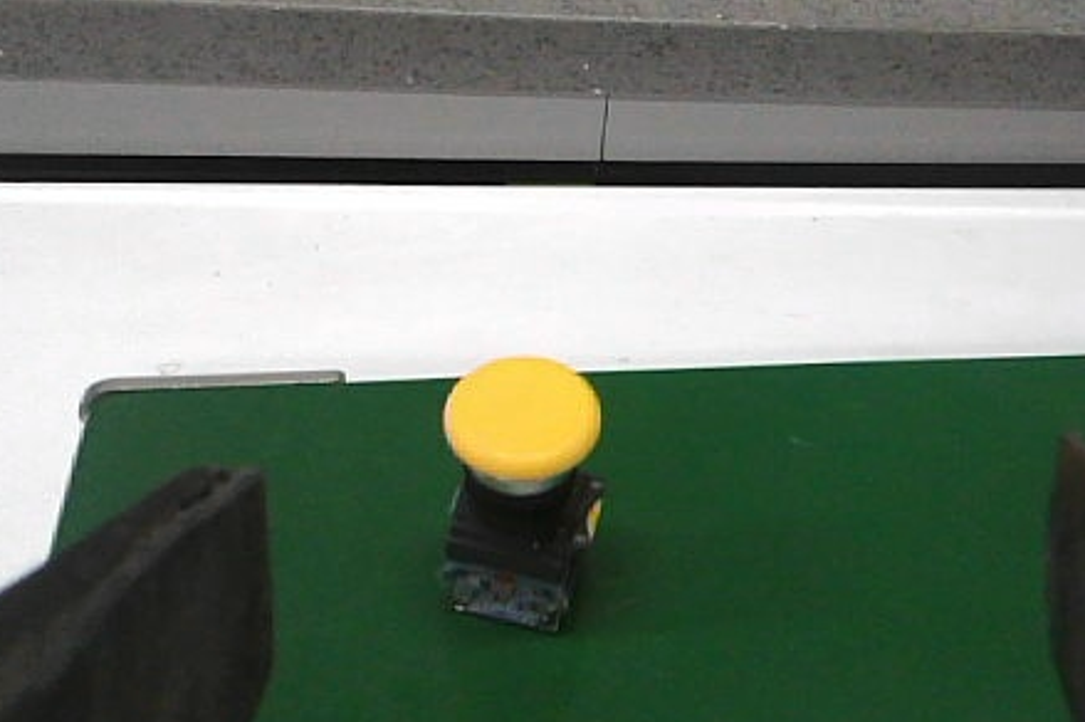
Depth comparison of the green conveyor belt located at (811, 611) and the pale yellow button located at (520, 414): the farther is the green conveyor belt.
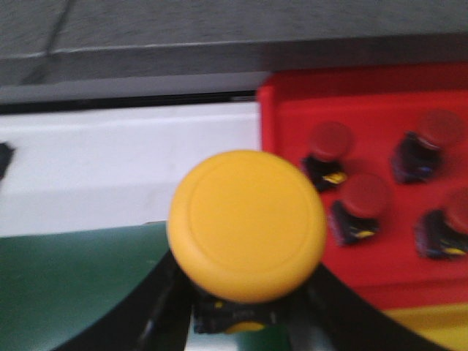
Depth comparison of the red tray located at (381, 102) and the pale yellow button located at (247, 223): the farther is the red tray.
